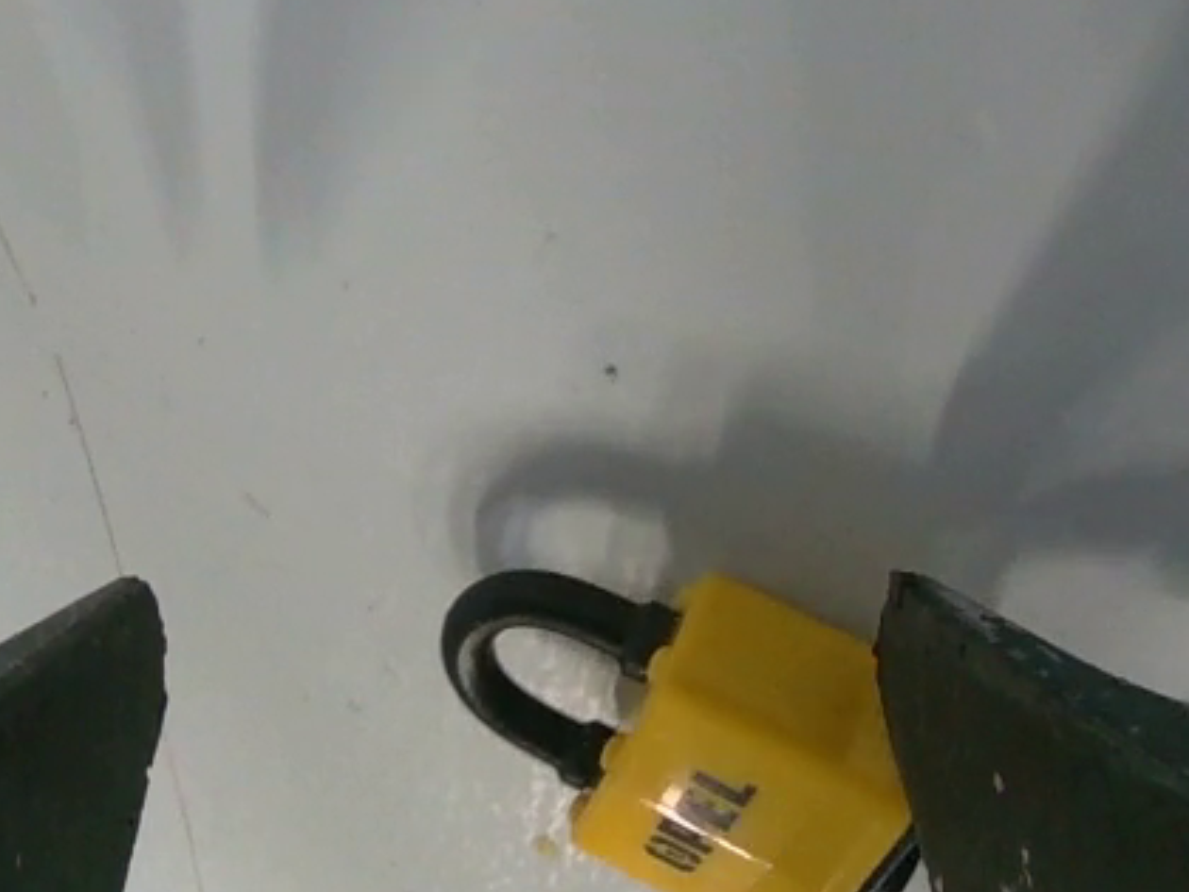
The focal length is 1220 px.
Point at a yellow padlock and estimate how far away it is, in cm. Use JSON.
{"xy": [745, 763], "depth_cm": 14.8}
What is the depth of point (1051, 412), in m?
0.141
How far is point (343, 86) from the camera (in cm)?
14.2
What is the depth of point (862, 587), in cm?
16.2
